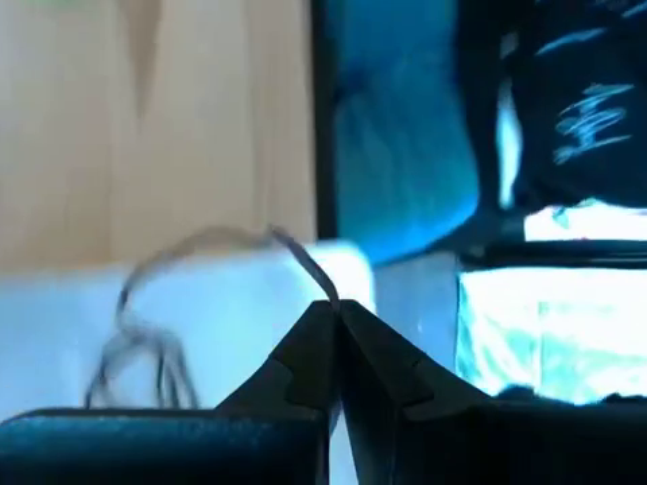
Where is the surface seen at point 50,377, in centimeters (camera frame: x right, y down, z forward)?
(-12.9, 6.4, 19.7)

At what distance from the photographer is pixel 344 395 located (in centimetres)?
9.0

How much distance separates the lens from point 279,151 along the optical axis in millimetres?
294

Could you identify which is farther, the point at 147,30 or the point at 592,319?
the point at 592,319

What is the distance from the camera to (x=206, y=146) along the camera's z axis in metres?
0.258

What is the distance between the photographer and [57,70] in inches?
8.09

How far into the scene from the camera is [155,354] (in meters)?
0.230

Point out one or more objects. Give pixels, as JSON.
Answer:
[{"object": "thin dark rubber band", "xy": [310, 264]}]

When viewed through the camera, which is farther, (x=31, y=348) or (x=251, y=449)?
(x=31, y=348)

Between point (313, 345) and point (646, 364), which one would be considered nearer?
point (313, 345)

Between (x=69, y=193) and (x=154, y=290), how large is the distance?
65 mm

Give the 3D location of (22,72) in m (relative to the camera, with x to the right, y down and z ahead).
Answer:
(-0.142, -0.080, 0.196)

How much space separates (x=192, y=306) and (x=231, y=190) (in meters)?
0.074

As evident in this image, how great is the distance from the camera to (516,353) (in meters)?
1.698

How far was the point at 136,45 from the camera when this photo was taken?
232 mm

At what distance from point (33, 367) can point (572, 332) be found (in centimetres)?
173.5

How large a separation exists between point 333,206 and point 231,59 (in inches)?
4.78

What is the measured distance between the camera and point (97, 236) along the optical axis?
0.215m
